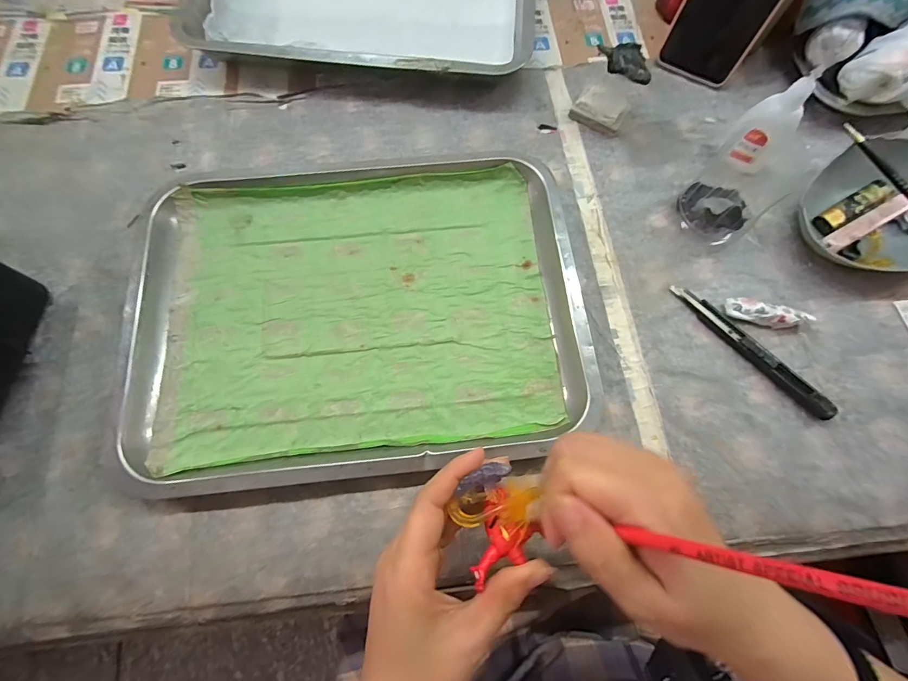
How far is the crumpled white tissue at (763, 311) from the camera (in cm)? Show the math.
Endpoints: (724, 302), (815, 320)
Real span: about 7.7 cm
Apparent span = sqrt((815 - 724)^2 + (320 - 302)^2) = 93 px
Focal length: about 390 px
Depth = focal length * real span / apparent span = 390 * 7.7 / 93 = 32.3 cm
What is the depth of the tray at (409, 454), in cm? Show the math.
Endpoints: (123, 368), (589, 322)
Real span: about 37.8 cm
Apparent span = sqrt((589 - 123)^2 + (368 - 322)^2) = 468 px
Depth = focal length * real span / apparent span = 390 * 37.8 / 468 = 31.5 cm
